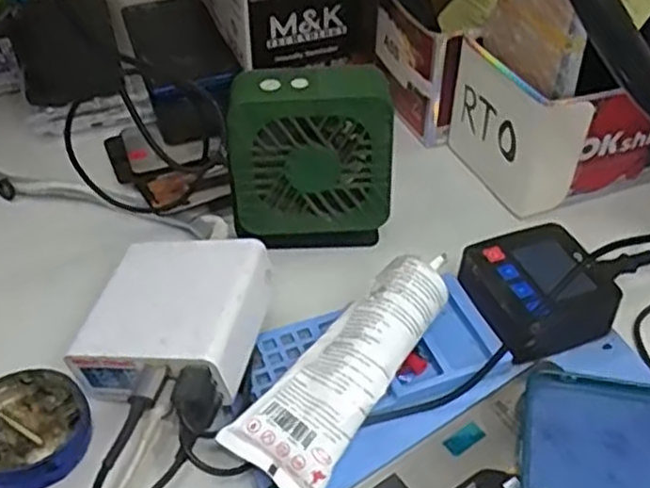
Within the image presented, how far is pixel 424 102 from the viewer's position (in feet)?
1.786

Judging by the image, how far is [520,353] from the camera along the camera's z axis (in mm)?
400

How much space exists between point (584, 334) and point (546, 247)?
0.055 m

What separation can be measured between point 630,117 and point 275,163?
235 millimetres

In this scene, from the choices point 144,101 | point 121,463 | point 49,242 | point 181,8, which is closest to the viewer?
point 121,463

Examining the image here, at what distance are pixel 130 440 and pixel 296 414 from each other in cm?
7.8

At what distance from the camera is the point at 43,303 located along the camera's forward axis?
0.450 m

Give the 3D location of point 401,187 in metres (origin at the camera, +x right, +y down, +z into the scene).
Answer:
(0.059, -0.044, 0.574)

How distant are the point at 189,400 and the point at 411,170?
0.293 metres

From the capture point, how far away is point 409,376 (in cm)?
39.6

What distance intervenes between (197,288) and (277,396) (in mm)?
74

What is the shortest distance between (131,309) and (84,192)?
0.150 metres

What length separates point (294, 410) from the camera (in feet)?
1.141

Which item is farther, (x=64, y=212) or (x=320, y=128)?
(x=64, y=212)

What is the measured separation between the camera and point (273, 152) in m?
0.428

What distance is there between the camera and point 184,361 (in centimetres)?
34.8

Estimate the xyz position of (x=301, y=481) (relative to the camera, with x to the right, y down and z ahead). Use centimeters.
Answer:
(-1.1, 11.0, 34.1)

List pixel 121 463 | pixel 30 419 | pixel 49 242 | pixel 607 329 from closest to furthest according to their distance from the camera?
pixel 121 463, pixel 30 419, pixel 607 329, pixel 49 242

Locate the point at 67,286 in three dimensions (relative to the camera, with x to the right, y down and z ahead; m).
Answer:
(-0.161, 0.027, 0.457)

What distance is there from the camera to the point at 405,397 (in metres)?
0.382

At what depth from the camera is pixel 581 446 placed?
0.365 meters

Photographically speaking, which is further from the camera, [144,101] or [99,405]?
[144,101]

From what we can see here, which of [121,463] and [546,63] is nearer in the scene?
[121,463]
